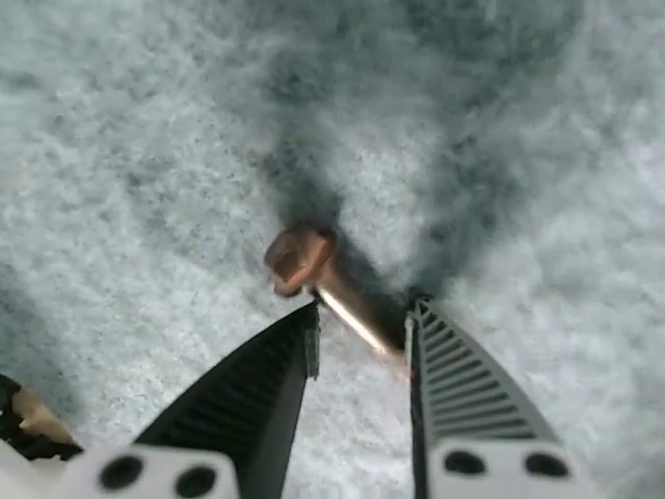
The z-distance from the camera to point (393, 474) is 0.16 m.
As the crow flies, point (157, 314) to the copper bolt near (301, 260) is 0.06 m.
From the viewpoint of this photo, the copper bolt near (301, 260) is 0.11 m away.
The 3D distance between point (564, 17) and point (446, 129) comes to 0.03 m.
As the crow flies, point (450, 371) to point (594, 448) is 0.08 m.
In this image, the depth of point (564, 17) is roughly 0.09 m.
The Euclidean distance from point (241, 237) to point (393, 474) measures 0.10 m.
